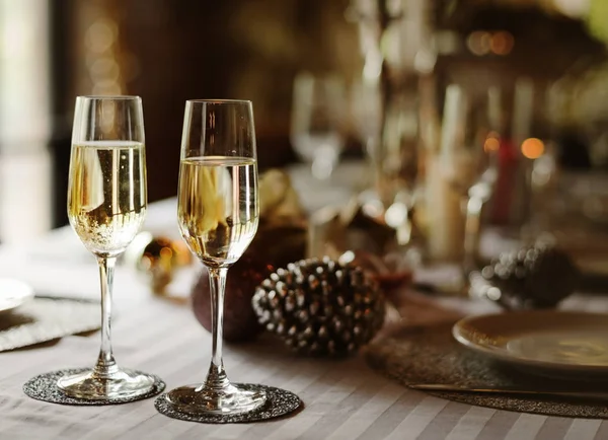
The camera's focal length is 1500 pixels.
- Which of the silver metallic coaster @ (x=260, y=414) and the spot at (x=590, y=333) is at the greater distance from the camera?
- I think the spot at (x=590, y=333).
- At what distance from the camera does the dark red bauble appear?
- I'd estimate 120 centimeters.
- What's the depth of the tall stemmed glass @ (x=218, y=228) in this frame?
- 101 centimeters, roughly.
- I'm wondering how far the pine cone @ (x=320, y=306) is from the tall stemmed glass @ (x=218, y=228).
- My estimate is 16 centimeters.
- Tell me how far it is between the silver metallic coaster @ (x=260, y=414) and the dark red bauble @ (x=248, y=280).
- roughly 21 centimeters
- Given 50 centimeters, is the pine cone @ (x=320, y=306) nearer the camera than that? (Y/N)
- N
